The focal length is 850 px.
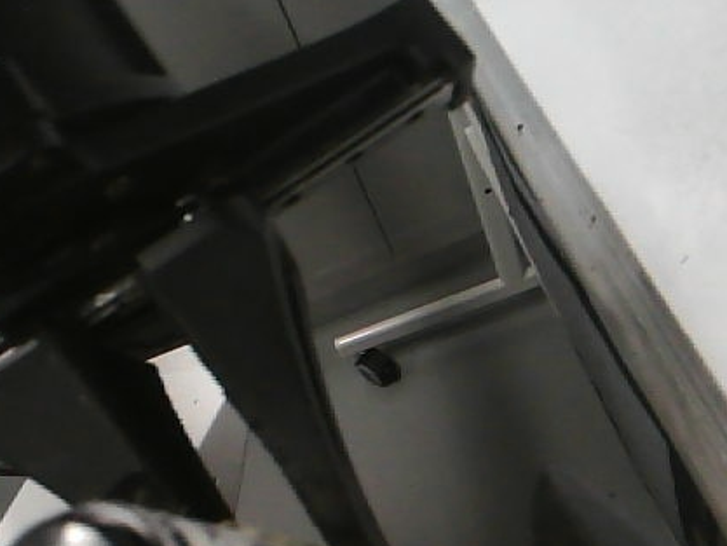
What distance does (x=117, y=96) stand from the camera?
14.4 cm

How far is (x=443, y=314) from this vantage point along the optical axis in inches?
58.59

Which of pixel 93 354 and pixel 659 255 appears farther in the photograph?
pixel 659 255

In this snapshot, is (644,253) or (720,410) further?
(644,253)

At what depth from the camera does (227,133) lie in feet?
0.480

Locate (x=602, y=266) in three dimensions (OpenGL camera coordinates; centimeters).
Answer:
(8.1, 0.2, -29.2)

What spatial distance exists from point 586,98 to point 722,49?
6.3 cm

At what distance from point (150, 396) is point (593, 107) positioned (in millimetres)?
217

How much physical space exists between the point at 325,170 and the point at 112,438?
0.206 ft

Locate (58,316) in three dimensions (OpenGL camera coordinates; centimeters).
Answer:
(-5.5, -0.8, -15.3)

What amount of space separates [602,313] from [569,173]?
6.4cm

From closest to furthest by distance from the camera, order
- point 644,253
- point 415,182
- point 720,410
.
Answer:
point 720,410
point 644,253
point 415,182

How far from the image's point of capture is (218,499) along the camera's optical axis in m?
0.165

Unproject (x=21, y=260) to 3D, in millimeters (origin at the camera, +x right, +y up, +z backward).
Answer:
(-59, 2, -146)

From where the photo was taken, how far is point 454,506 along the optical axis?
1300 mm

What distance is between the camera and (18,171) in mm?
135

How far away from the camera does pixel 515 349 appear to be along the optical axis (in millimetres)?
1419

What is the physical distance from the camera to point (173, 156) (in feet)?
0.467

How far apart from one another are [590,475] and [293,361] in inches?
46.20

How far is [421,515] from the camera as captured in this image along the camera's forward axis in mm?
1313

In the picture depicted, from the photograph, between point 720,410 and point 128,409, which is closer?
point 128,409

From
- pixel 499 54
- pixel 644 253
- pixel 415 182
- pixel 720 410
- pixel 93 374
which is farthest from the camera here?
pixel 415 182

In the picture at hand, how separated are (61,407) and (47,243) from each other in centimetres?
2.8
